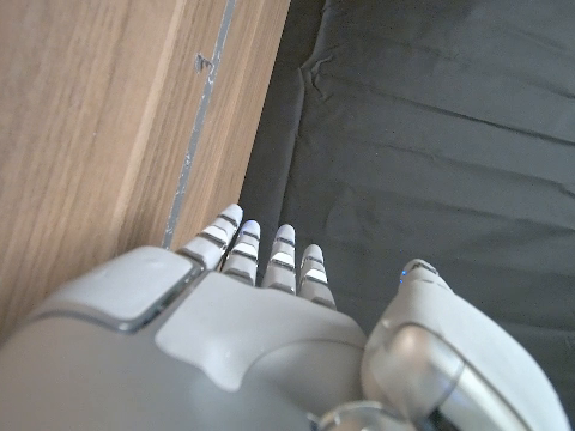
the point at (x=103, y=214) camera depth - 173 millimeters
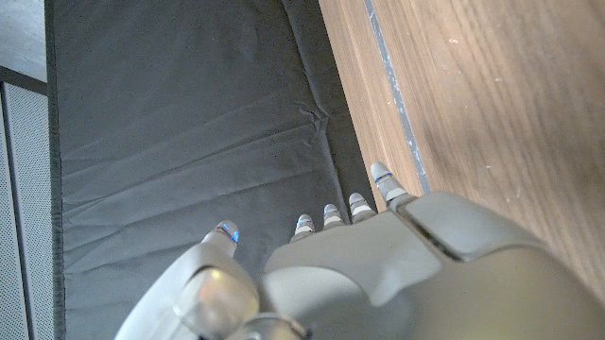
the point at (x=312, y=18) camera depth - 552 millimeters
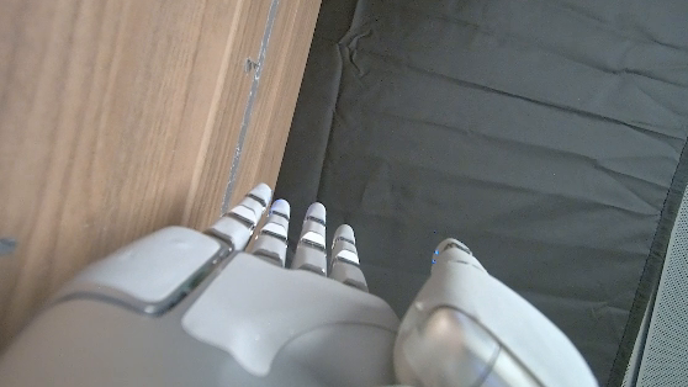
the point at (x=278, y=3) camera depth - 314 millimeters
